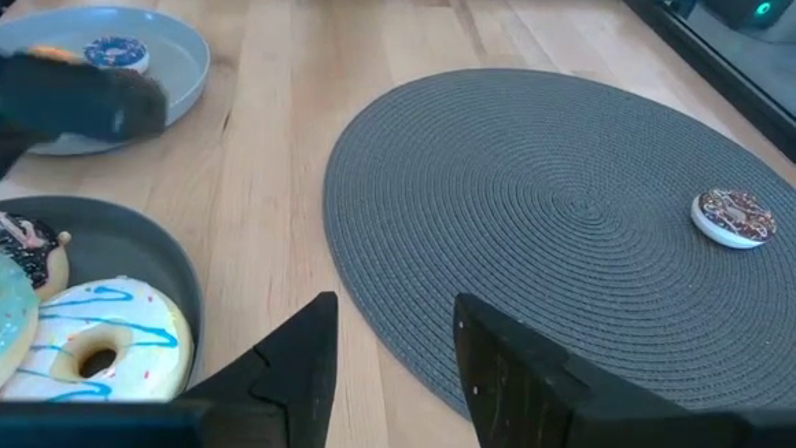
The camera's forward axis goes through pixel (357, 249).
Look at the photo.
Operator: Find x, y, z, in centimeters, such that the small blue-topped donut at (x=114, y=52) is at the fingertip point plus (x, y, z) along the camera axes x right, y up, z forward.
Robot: (-20.4, 17.4, 24.8)
